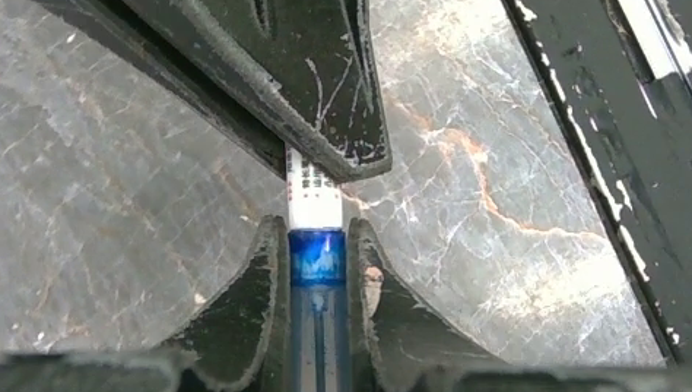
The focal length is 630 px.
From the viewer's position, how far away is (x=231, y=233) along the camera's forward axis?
0.338 metres

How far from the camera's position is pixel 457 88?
0.330 m

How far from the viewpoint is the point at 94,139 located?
34.4 centimetres

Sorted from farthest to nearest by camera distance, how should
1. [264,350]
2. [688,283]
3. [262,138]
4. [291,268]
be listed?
1. [688,283]
2. [262,138]
3. [291,268]
4. [264,350]

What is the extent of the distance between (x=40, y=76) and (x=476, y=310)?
0.270 metres

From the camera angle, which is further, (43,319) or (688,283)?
(43,319)

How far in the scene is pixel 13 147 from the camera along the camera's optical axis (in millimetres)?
348

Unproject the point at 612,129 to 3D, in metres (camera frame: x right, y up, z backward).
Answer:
(0.136, 0.034, -0.324)

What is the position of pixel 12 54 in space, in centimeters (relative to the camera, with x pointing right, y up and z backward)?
(-19.0, 8.0, -34.8)

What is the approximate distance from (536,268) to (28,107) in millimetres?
289

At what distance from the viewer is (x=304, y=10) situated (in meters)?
0.128

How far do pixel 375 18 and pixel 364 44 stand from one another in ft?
0.683

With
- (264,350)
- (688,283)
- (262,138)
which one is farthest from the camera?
(688,283)

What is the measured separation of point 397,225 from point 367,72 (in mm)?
200

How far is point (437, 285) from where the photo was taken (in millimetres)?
330

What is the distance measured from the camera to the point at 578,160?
13.00 inches

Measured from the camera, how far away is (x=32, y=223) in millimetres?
346

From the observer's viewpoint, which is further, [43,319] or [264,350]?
[43,319]

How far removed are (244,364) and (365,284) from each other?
3.6 cm

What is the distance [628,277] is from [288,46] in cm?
26.6

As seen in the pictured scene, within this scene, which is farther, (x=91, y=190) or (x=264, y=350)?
(x=91, y=190)

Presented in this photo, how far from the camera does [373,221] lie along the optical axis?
1.092 feet

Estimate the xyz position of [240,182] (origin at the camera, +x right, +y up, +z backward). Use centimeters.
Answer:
(-5.7, 0.8, -33.8)
